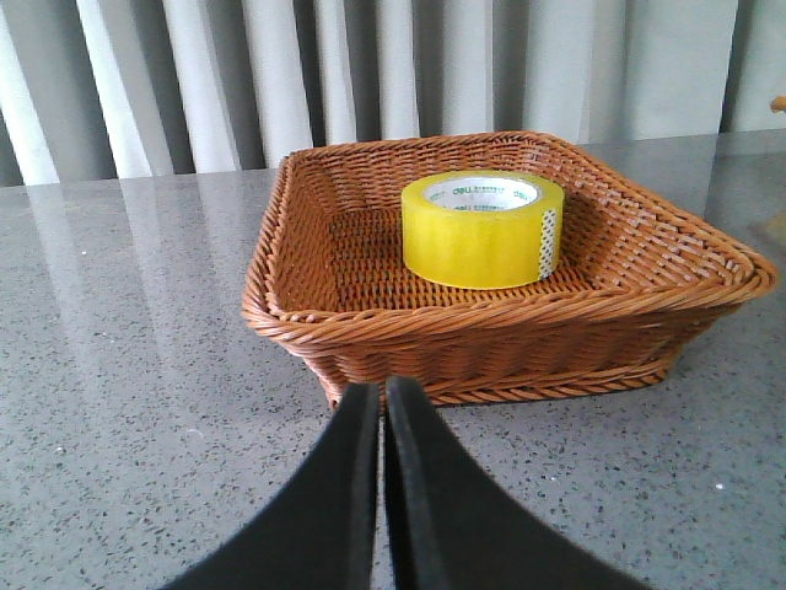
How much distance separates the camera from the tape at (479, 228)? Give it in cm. 37.8 centimetres
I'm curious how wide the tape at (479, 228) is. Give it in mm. 107 millimetres
